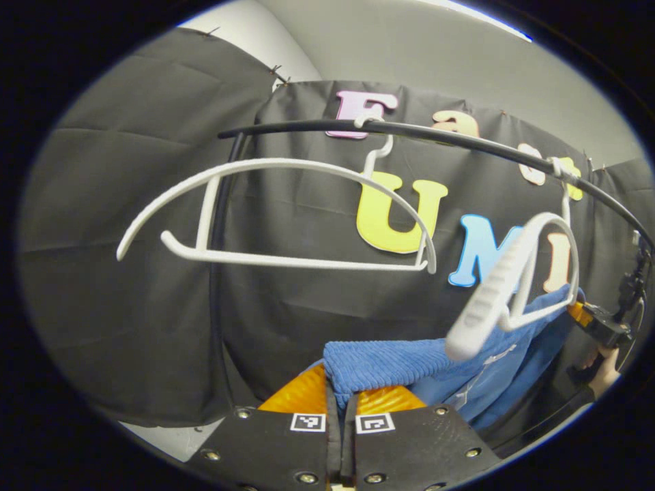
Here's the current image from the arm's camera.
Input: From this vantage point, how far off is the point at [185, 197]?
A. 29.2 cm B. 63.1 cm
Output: B. 63.1 cm
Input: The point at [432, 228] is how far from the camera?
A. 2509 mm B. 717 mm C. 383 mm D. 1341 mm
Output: B. 717 mm
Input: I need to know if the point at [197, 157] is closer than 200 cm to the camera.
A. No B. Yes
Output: B. Yes
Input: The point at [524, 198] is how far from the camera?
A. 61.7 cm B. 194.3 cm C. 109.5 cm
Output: A. 61.7 cm
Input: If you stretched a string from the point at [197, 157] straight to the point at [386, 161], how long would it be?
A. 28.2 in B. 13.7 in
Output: A. 28.2 in
